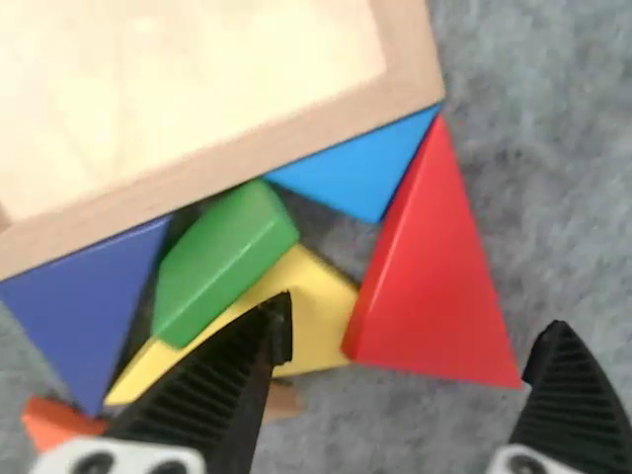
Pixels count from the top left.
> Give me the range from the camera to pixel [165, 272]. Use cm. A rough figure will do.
Approximately 12 centimeters.
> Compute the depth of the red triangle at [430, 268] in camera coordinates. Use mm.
Approximately 122 millimeters.
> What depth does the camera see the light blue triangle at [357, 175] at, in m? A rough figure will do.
Approximately 0.12 meters.
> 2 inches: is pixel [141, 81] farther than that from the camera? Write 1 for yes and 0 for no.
1
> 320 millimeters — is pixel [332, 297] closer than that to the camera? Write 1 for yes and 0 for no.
1
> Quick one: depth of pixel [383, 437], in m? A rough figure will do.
Approximately 0.17 meters.
